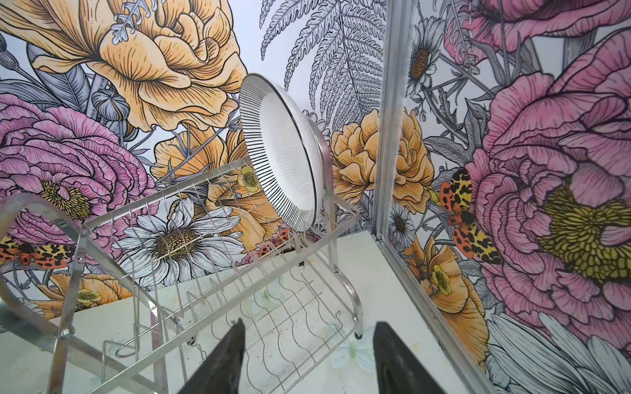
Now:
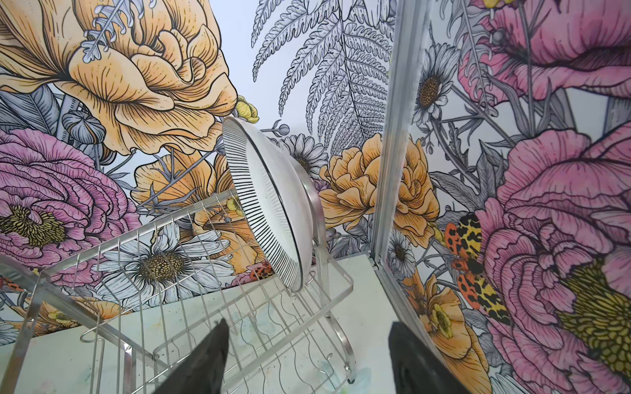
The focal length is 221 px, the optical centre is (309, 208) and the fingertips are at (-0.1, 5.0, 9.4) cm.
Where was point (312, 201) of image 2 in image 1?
[322, 150]
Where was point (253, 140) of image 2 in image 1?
[273, 84]
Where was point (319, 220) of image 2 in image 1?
[328, 170]
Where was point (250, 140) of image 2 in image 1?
[269, 85]
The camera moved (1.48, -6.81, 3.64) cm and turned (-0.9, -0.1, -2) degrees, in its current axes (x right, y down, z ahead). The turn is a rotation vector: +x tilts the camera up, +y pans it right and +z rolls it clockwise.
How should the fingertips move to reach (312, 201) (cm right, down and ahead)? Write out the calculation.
Match in image 1: (322, 150)
Lens distortion: small
Without the rotation = (322, 150) rotated by (0.9, 0.1, 2) degrees = (325, 147)
Shift in y = 147 - 201 = -54 px
Pixels from centre = 147 - 208 = -61 px
Depth = (focal length × move down - pixels from centre × move ahead) / shift = (221 × (-6.81) - (-61) × 3.64) / (-54) = (-1505.01 - (-222.04)) / (-54) = -1282.97 / (-54) = 23.8 cm
Right of the camera = (x - centre x) × depth / focal length = (312 - 309) × 23.8 / 221 = 0.3 cm
Down from the camera = (y - centre y) × depth / focal length = (201 - 208) × 23.8 / 221 = -0.8 cm
From the fingertips = (right, down, depth) - fingertips = (0.3, -0.8, 23.8) - (-0.1, 5.0, 9.4) = (0.4, -5.8, 14.4) cm
Between the fingers? no
